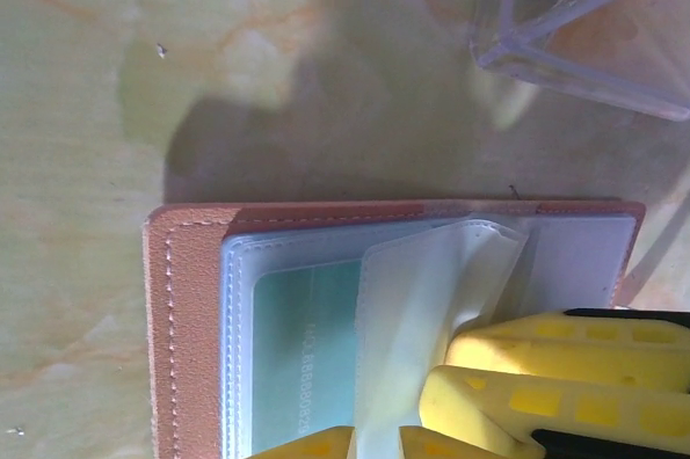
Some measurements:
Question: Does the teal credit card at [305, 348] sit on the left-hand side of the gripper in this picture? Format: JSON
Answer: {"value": true}

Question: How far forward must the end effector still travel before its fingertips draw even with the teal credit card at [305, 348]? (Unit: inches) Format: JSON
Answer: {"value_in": 0.4}

